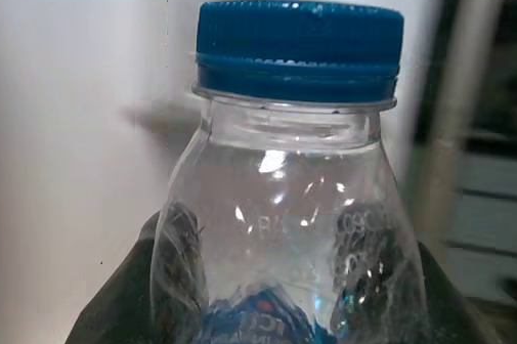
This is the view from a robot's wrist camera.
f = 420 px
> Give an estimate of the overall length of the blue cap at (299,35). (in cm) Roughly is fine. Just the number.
3
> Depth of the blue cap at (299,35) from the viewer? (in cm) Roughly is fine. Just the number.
6
